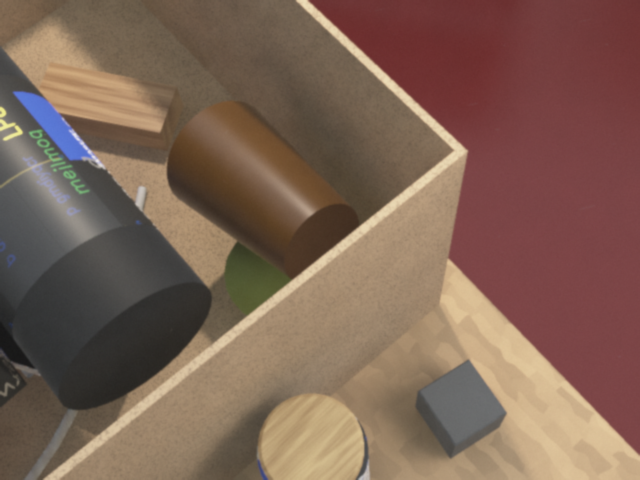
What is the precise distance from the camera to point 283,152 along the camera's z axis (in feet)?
1.87

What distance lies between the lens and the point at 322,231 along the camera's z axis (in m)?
0.55

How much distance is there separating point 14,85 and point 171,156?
12.7 cm

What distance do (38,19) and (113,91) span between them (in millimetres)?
120

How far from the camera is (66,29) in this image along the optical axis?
2.531 ft

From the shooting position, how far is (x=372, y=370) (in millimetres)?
645

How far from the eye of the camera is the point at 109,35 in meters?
0.77

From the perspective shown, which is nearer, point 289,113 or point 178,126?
point 289,113

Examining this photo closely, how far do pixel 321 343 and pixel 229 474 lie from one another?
0.436 ft

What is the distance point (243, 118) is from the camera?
59.0 cm

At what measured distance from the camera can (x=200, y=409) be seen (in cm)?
47.0

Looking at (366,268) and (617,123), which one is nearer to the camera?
(366,268)

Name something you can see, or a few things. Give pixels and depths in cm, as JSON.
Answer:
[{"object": "block", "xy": [459, 408], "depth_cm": 58.9}]

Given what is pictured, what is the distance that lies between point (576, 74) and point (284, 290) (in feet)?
4.21

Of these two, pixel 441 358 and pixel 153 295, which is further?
pixel 441 358

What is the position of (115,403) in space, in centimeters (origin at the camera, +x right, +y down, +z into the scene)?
(-13.9, 11.1, 64.3)

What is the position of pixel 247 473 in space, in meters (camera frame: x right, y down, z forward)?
(-0.048, 0.154, 0.622)

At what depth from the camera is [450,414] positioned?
0.59m
